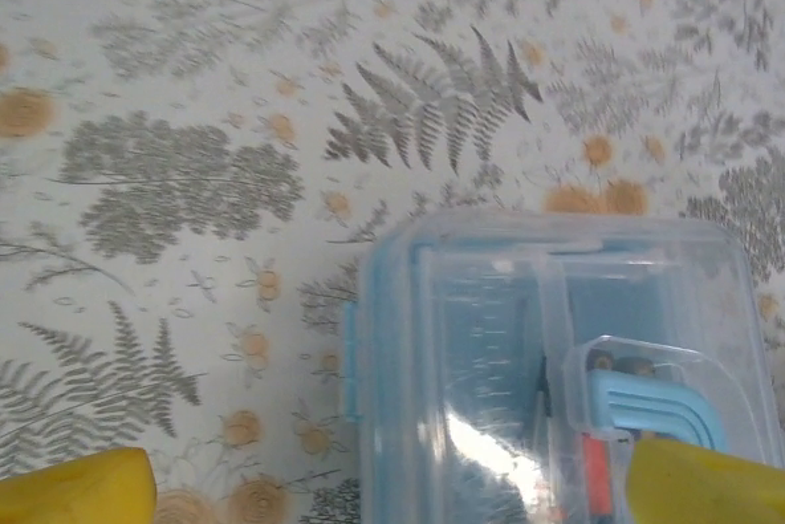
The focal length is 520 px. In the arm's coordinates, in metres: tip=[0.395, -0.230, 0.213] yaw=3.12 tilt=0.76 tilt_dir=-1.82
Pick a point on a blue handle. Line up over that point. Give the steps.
Blue handle: at (655, 419)
Where the gripper would land: (314, 445)
Gap right in the picture ≈ 0.109 m
Gap up in the picture ≈ 0.009 m
Picture right, in the arm's axes = (cos(yaw), sin(yaw)) = (cos(3.12), sin(3.12)) = (-1.000, 0.022)
Picture up, in the arm's axes = (-sin(yaw), cos(yaw)) = (-0.022, -1.000)
Move = gap right · picture right + gap up · picture up = 0.109 · (-1.000, 0.022) + 0.009 · (-0.022, -1.000) = (-0.109, -0.007) m
Goal = tip + move = (0.395, -0.230) + (-0.109, -0.007) = (0.286, -0.237) m
Distance to move = √((-0.109)² + (-0.007)²) = 0.109 m
Lined up to begin with (within 0.02 m)? 0.109 ≥ 0.02, so no
